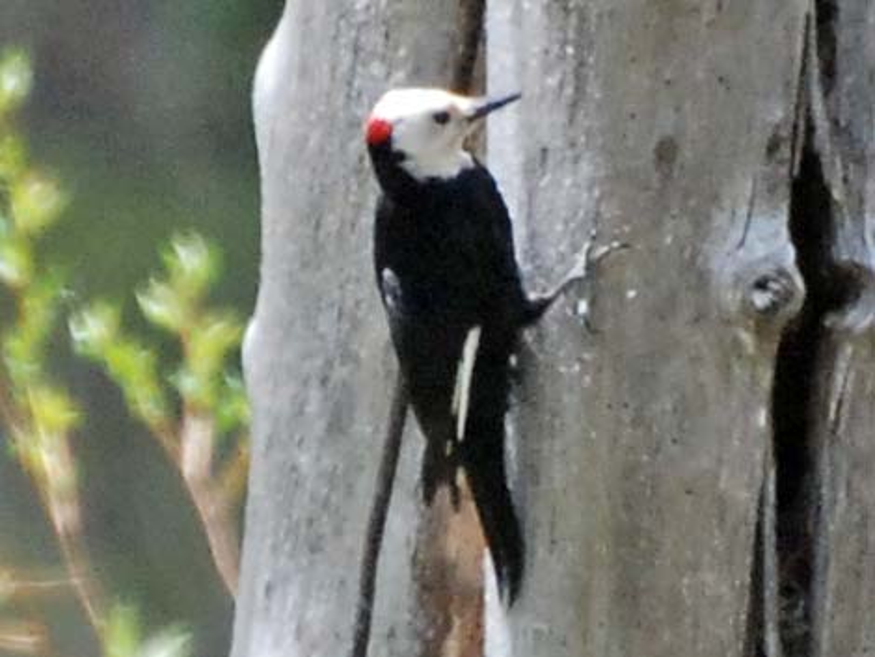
Q: Give me the depth of the white-headed woodpecker located at (451, 298). (Unit: m)
A: I'd say 1.21 m.
Q: How big is the white-headed woodpecker located at (451, 298) along its longest side, in m?
A: Best guess, 0.22 m.
